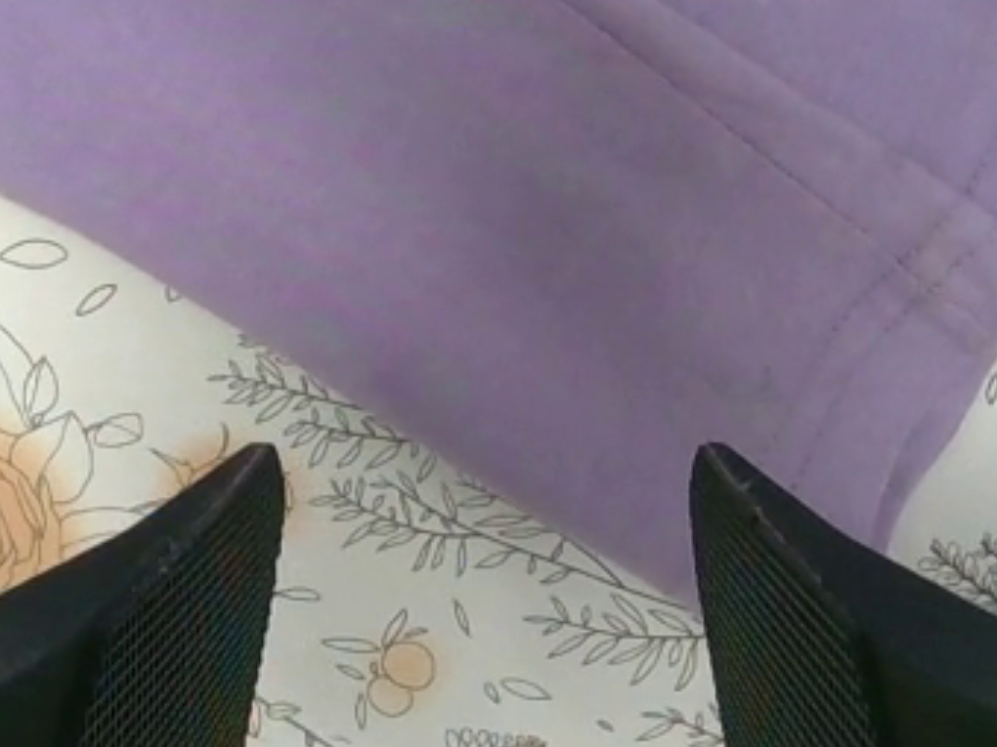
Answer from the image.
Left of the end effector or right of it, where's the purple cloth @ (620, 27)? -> right
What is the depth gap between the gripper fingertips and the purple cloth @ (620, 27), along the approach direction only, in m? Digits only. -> 0.074
